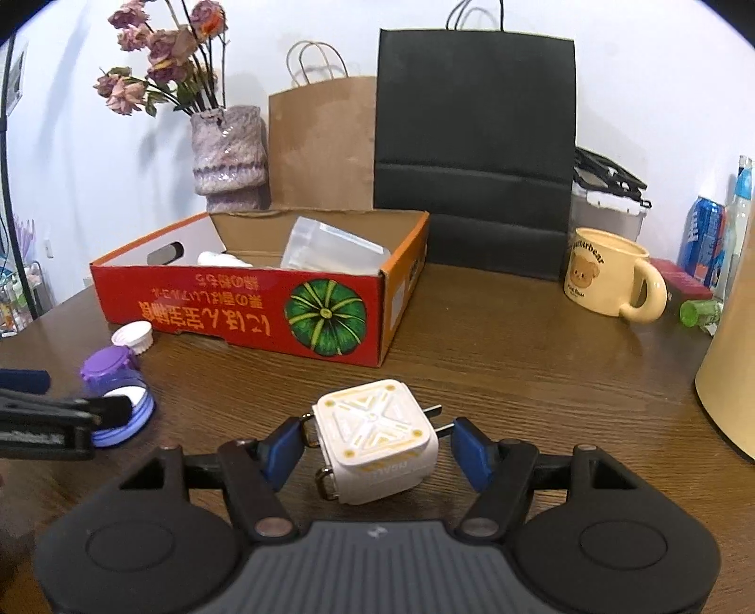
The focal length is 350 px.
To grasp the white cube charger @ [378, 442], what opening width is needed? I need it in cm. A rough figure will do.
Close to 4 cm.
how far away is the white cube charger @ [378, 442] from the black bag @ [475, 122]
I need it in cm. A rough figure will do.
Around 40 cm.
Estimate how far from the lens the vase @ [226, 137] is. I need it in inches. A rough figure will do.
Close to 18 in.
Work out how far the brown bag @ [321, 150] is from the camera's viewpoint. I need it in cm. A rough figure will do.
Its depth is about 47 cm.
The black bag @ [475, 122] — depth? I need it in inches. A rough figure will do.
The black bag @ [475, 122] sits about 14 in away.
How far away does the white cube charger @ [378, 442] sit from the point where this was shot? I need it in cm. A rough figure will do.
The depth is 12 cm.
